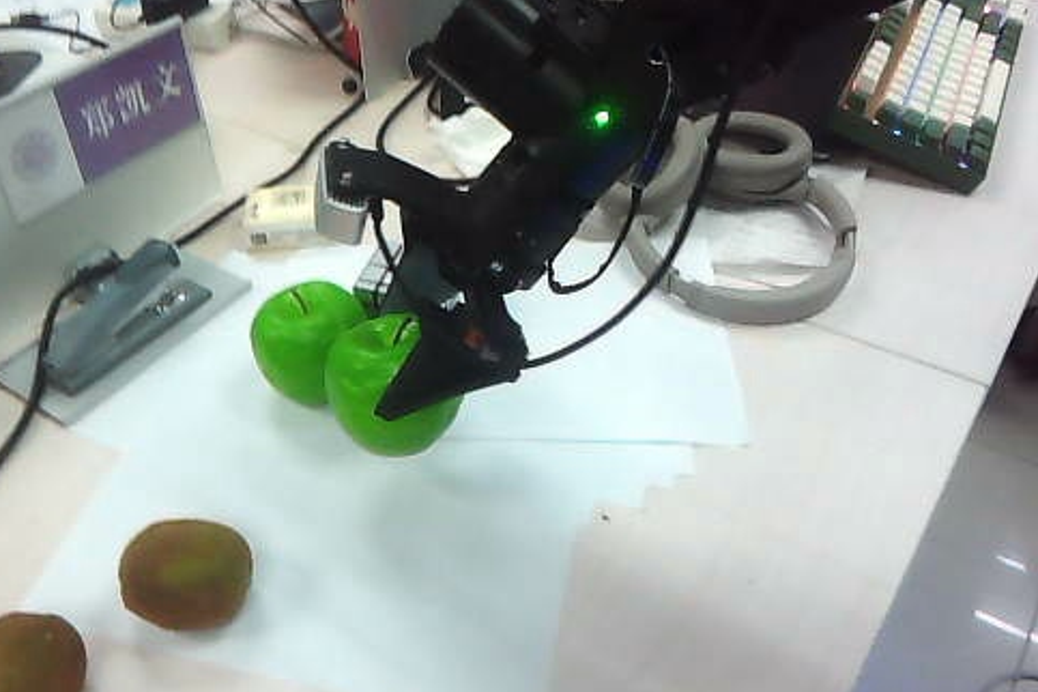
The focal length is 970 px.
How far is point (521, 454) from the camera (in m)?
0.619
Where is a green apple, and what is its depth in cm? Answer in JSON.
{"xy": [308, 314], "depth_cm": 62.9}
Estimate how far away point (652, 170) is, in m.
0.492
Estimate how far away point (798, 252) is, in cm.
74.9
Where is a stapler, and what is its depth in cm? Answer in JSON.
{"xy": [145, 297], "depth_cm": 71.1}
